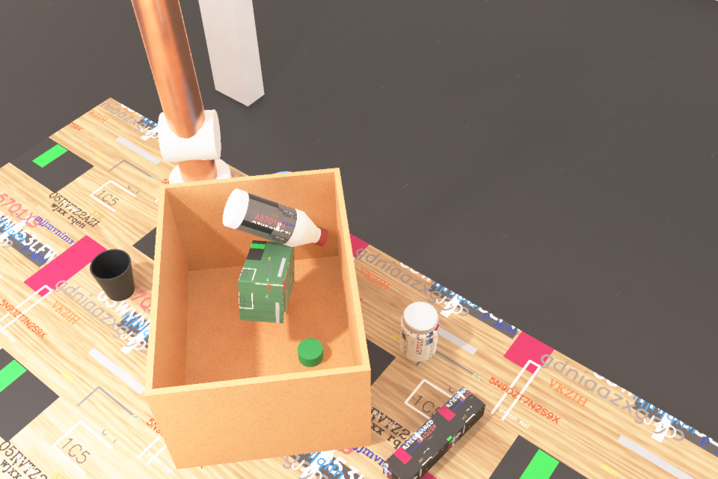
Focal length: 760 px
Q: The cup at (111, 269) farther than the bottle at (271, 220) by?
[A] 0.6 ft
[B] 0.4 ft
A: A
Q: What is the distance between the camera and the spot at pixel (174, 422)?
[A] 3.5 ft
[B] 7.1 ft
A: A
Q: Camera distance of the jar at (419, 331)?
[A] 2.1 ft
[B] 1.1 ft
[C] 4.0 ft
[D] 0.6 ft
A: C
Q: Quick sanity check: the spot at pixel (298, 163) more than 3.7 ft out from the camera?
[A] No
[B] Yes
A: B
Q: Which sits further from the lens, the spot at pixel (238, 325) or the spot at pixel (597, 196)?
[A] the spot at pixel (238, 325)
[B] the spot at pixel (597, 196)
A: B
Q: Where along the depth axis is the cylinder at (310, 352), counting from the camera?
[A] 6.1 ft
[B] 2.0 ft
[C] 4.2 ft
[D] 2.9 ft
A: C
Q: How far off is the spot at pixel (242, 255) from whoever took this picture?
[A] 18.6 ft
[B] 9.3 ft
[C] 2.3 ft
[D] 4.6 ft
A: D
